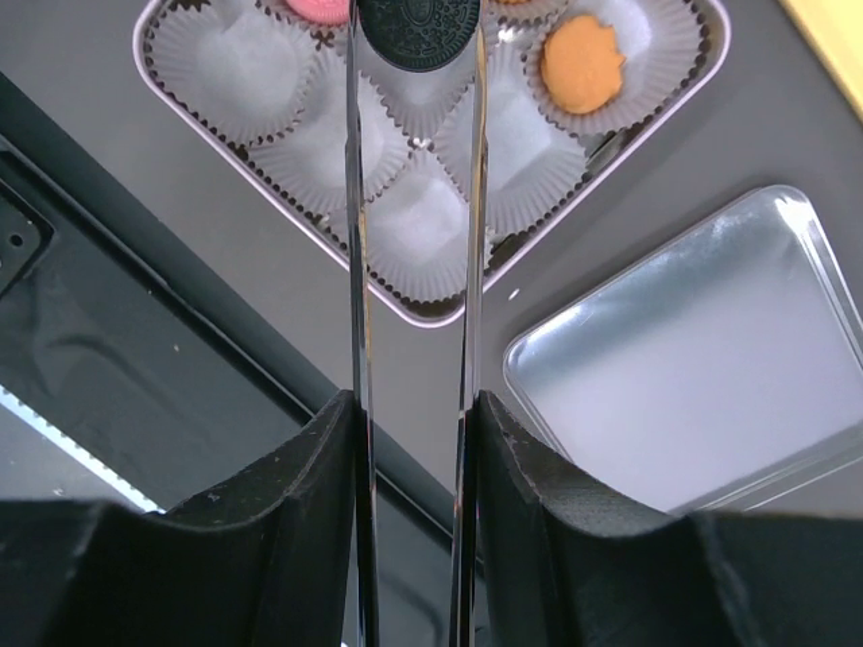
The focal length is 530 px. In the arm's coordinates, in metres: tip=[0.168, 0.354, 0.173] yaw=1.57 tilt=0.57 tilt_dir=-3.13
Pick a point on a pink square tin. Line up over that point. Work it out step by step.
Pink square tin: pixel (421, 227)
Going straight down, the gripper lands at: (422, 293)
Error right in the picture ≈ -0.001 m
Error up in the picture ≈ 0.032 m
Picture right, in the arm's axes = (cos(yaw), sin(yaw)) = (cos(1.57), sin(1.57)) = (0.001, 1.000)
Picture up, in the arm's axes = (-sin(yaw), cos(yaw)) = (-1.000, 0.001)
Move = error right × picture right + error up × picture up = -0.001 × (0.001, 1.000) + 0.032 × (-1.000, 0.001) = (-0.032, -0.001) m
Target = tip + move = (0.168, 0.354) + (-0.032, -0.001) = (0.136, 0.353) m
Distance to move = √((-0.032)² + (-0.001)²) = 0.032 m
Lined up already (within 0.02 m)? 0.032 ≥ 0.02, so no
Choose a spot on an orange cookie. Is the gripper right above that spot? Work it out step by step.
Orange cookie: pixel (584, 65)
Going straight down, the gripper lands at: (422, 293)
Error right in the picture ≈ 0.073 m
Error up in the picture ≈ 0.108 m
Picture right, in the arm's axes = (cos(yaw), sin(yaw)) = (cos(1.57), sin(1.57)) = (0.001, 1.000)
Picture up, in the arm's axes = (-sin(yaw), cos(yaw)) = (-1.000, 0.001)
Move = error right × picture right + error up × picture up = 0.073 × (0.001, 1.000) + 0.108 × (-1.000, 0.001) = (-0.108, 0.073) m
Target = tip + move = (0.168, 0.354) + (-0.108, 0.073) = (0.060, 0.427) m
Distance to move = √((-0.108)² + 0.073²) = 0.130 m
Lined up (within 0.02 m)? 0.130 ≥ 0.02, so no
